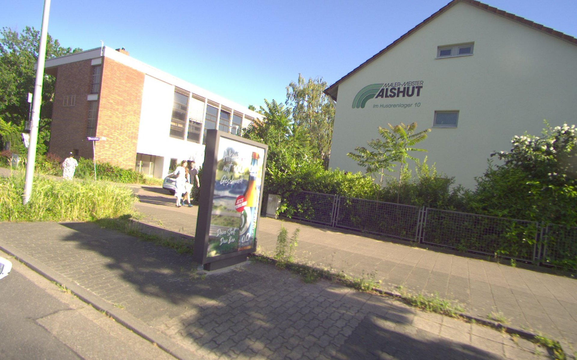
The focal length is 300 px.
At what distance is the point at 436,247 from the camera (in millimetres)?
7756

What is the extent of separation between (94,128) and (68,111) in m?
5.04

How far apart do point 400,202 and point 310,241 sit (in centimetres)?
324

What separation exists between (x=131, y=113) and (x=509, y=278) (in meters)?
28.7

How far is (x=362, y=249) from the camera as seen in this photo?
22.2ft

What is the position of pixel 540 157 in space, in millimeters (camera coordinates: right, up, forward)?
(5553, 653, 6558)

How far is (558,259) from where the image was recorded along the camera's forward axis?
6.66 m

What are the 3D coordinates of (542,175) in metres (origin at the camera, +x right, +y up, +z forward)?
(5.83, 0.28, 6.84)

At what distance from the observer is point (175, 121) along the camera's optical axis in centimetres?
3087

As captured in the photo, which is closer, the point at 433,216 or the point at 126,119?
the point at 433,216

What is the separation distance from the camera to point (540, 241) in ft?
22.4

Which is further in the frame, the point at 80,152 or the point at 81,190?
the point at 80,152

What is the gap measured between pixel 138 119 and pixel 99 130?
11.6 ft

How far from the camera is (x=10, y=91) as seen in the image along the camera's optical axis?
31482mm

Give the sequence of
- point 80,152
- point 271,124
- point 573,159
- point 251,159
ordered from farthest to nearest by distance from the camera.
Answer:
point 80,152, point 271,124, point 573,159, point 251,159

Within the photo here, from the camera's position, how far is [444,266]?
6.01m

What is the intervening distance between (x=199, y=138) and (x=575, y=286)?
32613 mm

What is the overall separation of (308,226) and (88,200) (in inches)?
231

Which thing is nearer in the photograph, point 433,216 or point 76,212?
point 76,212

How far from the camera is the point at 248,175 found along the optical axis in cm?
487

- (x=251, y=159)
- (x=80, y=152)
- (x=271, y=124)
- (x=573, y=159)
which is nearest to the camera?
(x=251, y=159)

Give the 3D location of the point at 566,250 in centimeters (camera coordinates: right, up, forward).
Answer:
(611, -133, 655)

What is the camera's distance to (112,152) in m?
25.3
